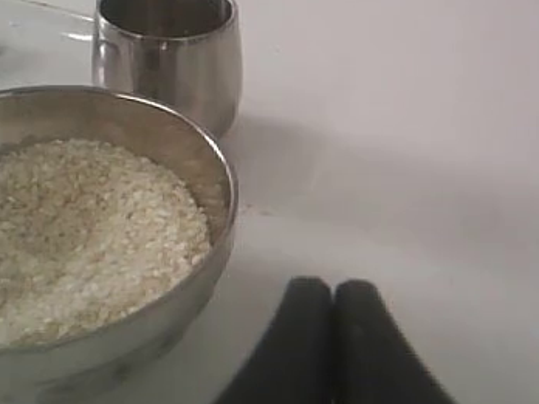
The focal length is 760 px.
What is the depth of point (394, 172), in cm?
43.1
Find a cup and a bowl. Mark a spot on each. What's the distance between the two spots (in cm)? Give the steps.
Cup: pixel (166, 48), depth ≈ 36.3 cm
Bowl: pixel (169, 310), depth ≈ 26.0 cm
Offset in the image plane ≈ 10.2 cm
Depth offset = 36.3 − 26.0 = 10.3 cm
Total distance = √(offset in the image plane² + depth offset²) = √(10.2² + 10.3²) = 14.5 cm
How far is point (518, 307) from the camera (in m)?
0.36
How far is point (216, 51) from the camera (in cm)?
37.9
